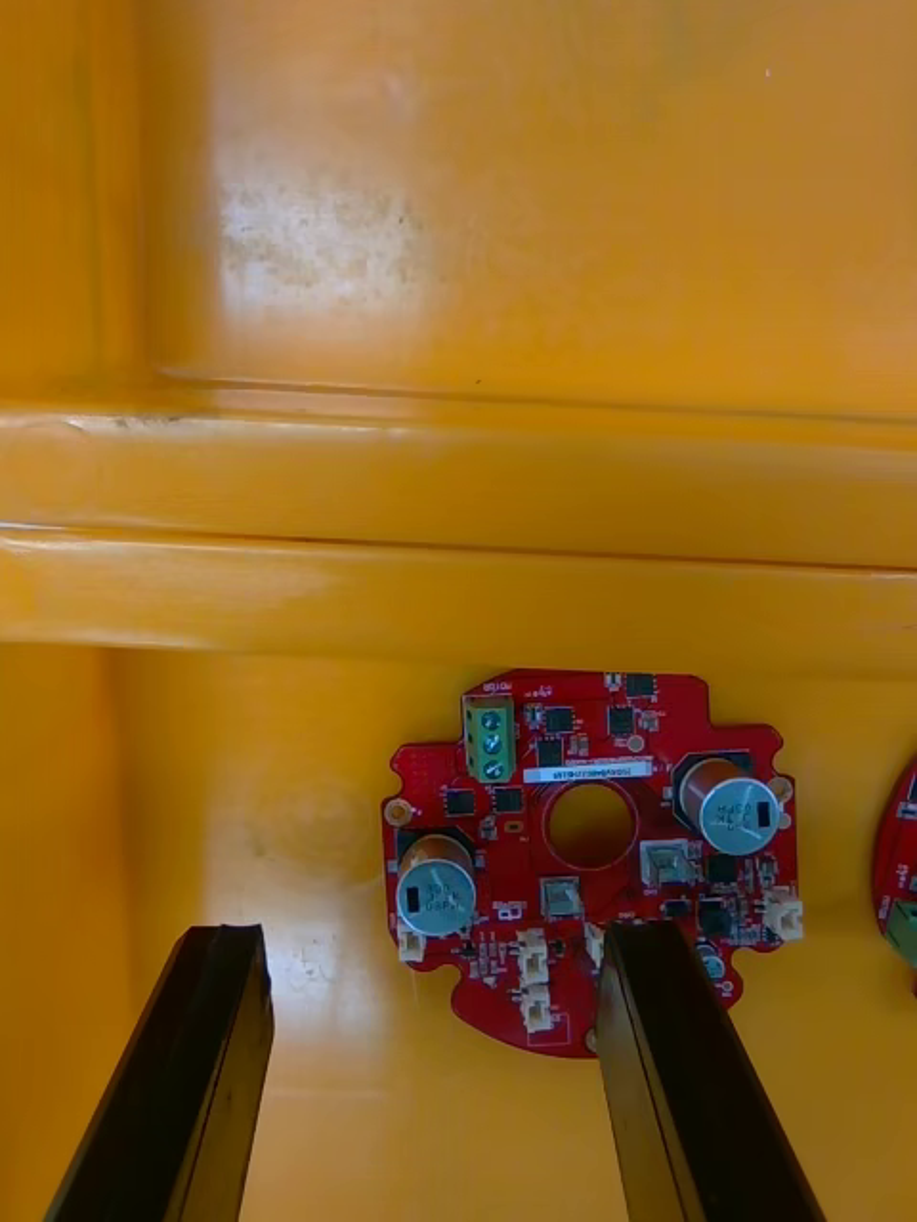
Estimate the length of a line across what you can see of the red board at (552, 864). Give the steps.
True size ≈ 9.2 cm
Edges: (384, 874), (798, 850)
Size in the image = √((798 - 384)² + (874 - 850)²) = 415 px
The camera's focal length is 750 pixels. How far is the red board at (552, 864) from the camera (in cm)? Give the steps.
Depth = focal length × true size / size in the image = 750 × 9.2 / 415 = 16.6 cm
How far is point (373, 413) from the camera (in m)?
0.149
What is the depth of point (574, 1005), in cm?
16.7
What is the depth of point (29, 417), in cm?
9.1
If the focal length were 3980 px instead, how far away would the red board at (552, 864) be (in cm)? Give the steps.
Depth = focal length × true size / size in the image = 3980 × 9.2 / 415 = 88.2 cm
